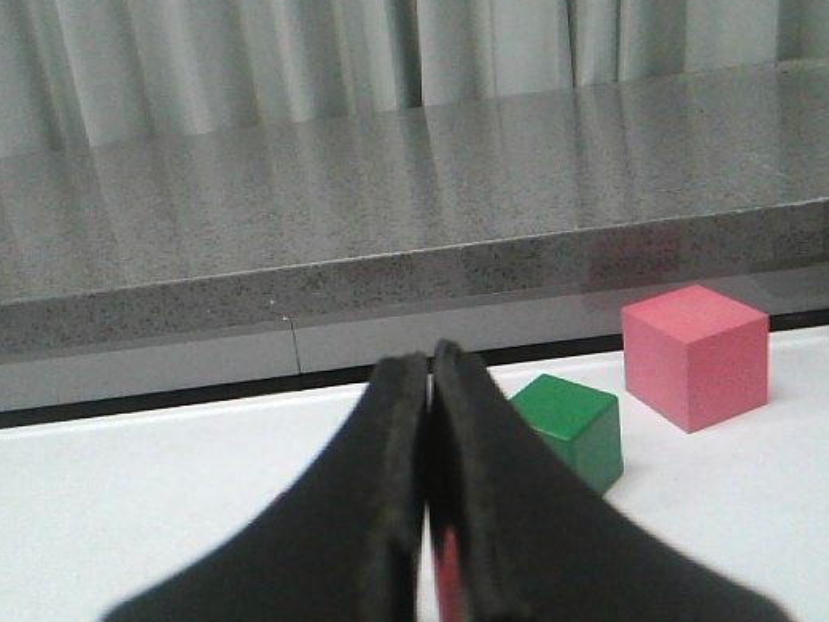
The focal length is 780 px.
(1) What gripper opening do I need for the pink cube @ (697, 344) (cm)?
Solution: 8
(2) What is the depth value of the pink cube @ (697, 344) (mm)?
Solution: 447
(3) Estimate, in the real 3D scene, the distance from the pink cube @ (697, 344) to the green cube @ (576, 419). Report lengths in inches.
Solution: 4
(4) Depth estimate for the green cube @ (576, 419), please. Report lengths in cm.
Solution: 41
